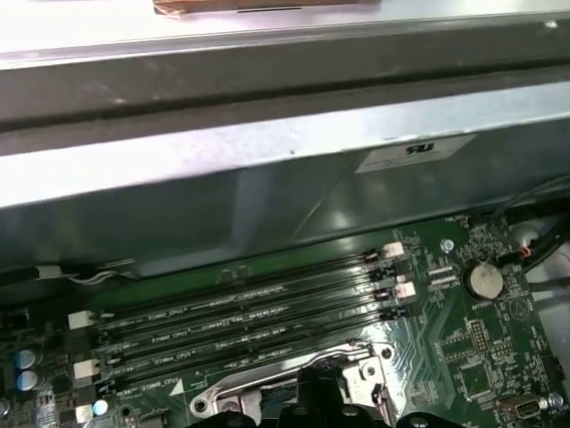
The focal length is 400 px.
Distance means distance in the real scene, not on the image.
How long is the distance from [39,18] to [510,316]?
32.5 centimetres

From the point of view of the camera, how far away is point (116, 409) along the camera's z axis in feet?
0.581

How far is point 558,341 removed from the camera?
234 millimetres

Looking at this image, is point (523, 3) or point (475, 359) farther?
point (523, 3)

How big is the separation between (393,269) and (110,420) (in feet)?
0.493

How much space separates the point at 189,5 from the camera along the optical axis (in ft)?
0.840

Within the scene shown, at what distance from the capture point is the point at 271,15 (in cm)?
27.0

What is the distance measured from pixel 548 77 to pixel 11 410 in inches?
8.81

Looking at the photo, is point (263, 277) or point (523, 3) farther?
point (523, 3)

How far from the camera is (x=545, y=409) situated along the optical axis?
196 millimetres

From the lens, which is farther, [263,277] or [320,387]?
[263,277]

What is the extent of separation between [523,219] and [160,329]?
232 mm

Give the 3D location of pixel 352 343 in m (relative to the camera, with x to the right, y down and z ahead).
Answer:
(0.034, 0.066, 0.199)

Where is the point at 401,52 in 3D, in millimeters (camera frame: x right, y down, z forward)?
(19, -26, 64)

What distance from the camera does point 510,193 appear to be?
214 millimetres

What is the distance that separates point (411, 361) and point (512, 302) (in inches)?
2.83

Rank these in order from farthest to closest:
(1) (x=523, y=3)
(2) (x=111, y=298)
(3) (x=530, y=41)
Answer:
(1) (x=523, y=3)
(2) (x=111, y=298)
(3) (x=530, y=41)

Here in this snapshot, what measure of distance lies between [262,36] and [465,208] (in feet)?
0.554

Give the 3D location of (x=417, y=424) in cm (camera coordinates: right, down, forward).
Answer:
(3.6, 5.7, 10.4)

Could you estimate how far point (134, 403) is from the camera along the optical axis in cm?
17.9

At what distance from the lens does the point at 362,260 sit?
21.0cm

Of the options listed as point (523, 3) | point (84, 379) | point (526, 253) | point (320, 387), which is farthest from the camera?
point (523, 3)

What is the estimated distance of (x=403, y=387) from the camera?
19.9 cm
